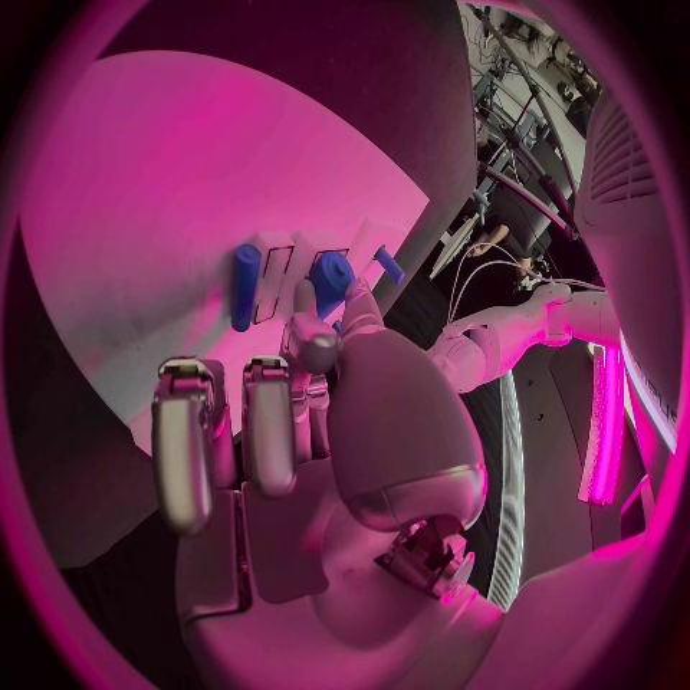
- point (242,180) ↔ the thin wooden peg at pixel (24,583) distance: Can't see any thin wooden peg.
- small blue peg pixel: (388,262)
